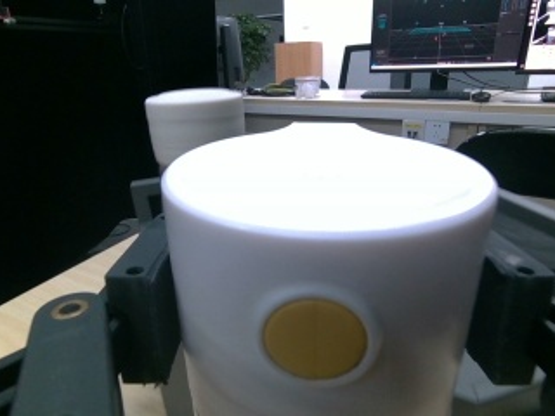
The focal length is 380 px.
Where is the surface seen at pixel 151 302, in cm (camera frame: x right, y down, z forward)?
(-2.4, 1.8, 7.3)

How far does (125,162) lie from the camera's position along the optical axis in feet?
5.495

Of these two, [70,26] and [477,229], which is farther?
[70,26]

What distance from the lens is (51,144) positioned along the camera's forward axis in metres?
1.386

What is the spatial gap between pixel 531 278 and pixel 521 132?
0.903 m

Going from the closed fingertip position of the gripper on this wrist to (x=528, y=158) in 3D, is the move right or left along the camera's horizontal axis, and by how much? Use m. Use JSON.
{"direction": "right", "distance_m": 0.545}

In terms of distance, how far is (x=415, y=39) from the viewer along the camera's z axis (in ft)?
5.341

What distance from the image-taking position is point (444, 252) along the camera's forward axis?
58 millimetres

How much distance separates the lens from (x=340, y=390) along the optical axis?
0.206 ft

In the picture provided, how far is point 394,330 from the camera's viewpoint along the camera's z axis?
0.197ft

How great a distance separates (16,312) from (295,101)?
1.387 m

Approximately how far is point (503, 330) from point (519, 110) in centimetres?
147.0

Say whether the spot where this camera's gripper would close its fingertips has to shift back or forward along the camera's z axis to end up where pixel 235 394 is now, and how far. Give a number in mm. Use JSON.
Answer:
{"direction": "back", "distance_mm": 43}

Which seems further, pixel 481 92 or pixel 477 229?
pixel 481 92

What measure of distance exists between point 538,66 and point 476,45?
0.243 m

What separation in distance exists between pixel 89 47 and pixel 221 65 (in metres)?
0.787

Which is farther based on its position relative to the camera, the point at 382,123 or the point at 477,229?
the point at 382,123

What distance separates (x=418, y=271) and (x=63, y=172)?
1.626 m

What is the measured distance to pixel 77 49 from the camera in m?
1.415

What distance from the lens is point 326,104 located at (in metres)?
1.580

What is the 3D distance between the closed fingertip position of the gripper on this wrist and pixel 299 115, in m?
1.595

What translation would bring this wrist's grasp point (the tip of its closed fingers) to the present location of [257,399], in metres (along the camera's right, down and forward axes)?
(-0.012, 0.028, -0.045)

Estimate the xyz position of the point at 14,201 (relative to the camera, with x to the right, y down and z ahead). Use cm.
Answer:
(-91.5, -2.1, 130.6)

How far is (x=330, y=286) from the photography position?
2.23 inches

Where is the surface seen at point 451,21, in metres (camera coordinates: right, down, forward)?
(0.717, -0.766, 1.543)
